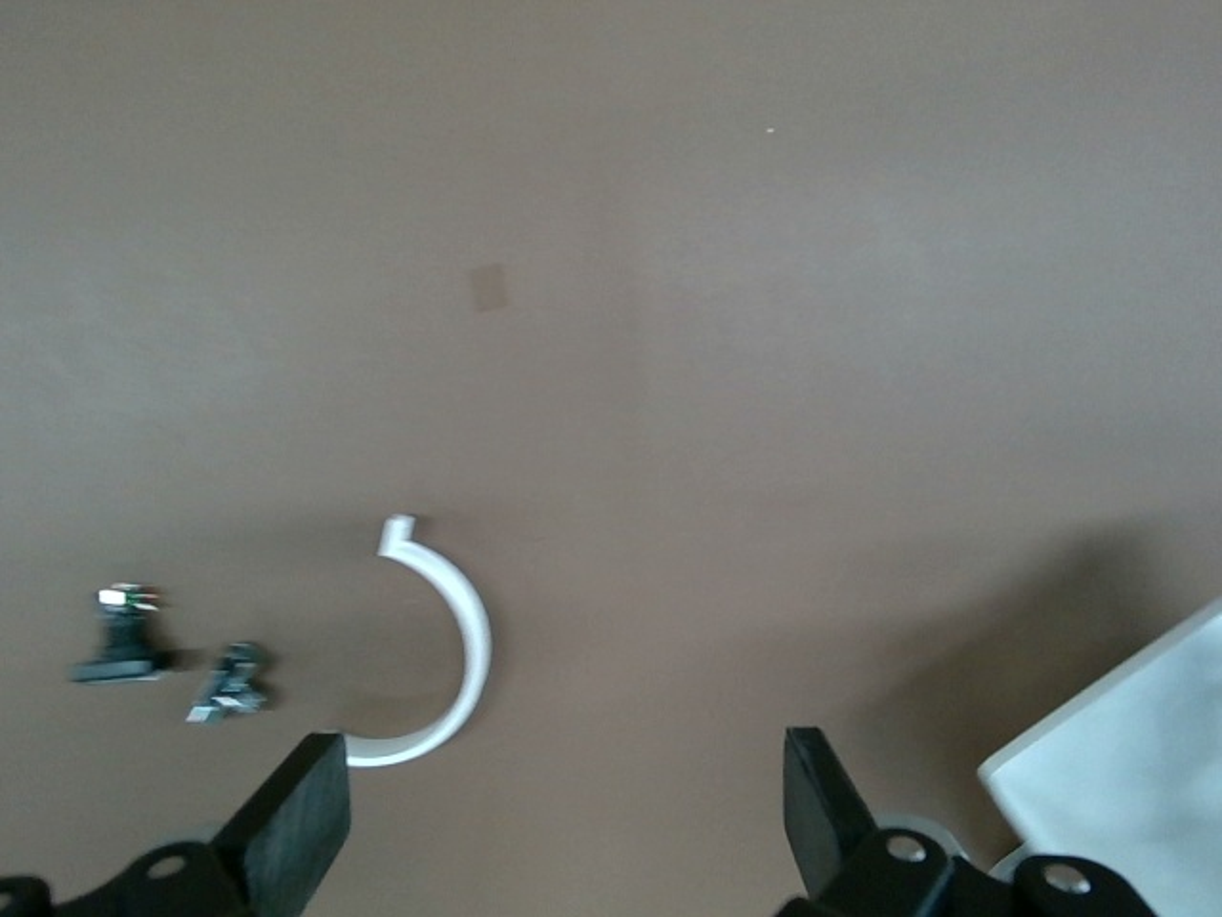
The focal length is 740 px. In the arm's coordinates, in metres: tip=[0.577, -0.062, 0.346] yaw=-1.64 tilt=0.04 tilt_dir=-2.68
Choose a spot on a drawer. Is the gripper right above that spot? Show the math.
Drawer: at (1129, 765)
Going straight down, the gripper lands at: (592, 495)
Error right in the picture ≈ 0.286 m
Error up in the picture ≈ -0.130 m
Picture right, in the arm's axes = (cos(yaw), sin(yaw)) = (cos(-1.64), sin(-1.64)) = (-0.069, -0.998)
Picture up, in the arm's axes = (-sin(yaw), cos(yaw)) = (0.998, -0.069)
Move = error right · picture right + error up · picture up = 0.286 · (-0.069, -0.998) + (-0.130) · (0.998, -0.069) = (-0.149, -0.276) m
Target = tip + move = (0.577, -0.062) + (-0.149, -0.276) = (0.428, -0.338) m
Distance to move = √((-0.149)² + (-0.276)²) = 0.314 m
Lined up (within 0.02 m)? 0.314 ≥ 0.02, so no
